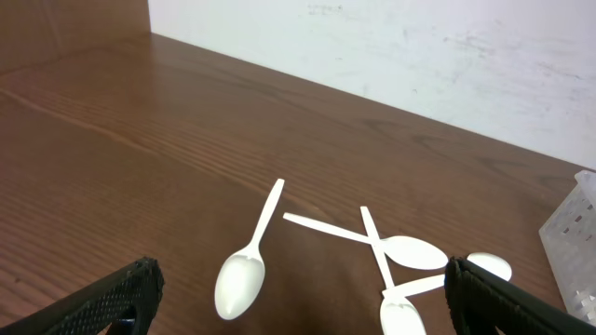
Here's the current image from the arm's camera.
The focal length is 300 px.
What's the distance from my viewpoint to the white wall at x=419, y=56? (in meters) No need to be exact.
0.53 m
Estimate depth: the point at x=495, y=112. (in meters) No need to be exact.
0.54 m
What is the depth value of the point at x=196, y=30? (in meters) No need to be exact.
0.64 m
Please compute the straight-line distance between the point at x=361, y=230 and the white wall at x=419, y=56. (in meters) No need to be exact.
0.37 m
